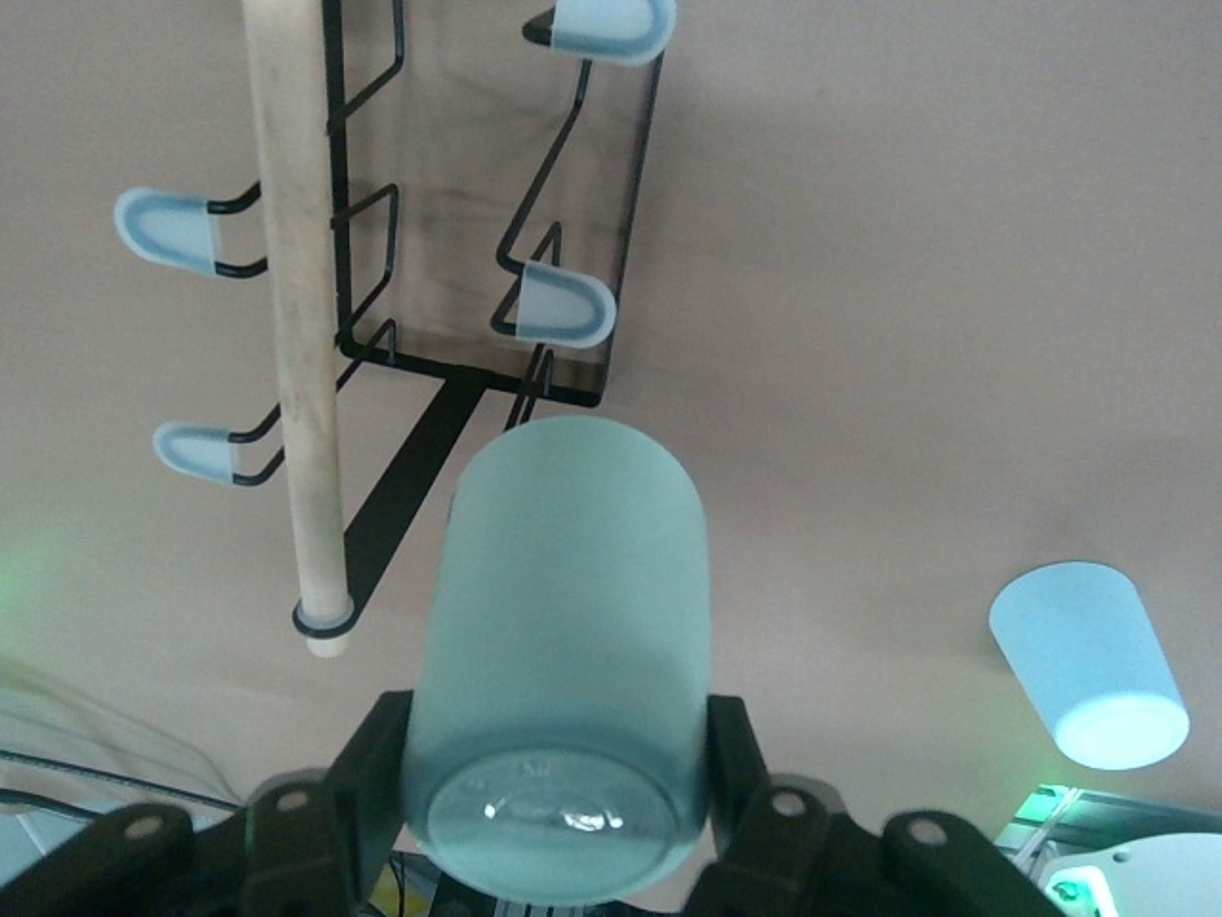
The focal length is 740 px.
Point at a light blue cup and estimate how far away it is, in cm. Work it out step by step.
Location: (1089, 661)
Endpoints: (1027, 700), (1155, 636)
Span in pixels = sqrt((1155 - 1027)^2 + (700 - 636)^2) = 143 px
True span ≈ 6.8 cm
Depth = focal length * true span / span in pixels = 740 * 6.8 / 143 = 35.2 cm
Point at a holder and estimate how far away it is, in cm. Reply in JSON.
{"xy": [468, 390], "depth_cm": 35.4}
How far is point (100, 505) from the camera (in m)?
0.461
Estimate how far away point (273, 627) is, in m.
0.509
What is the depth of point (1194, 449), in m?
0.348
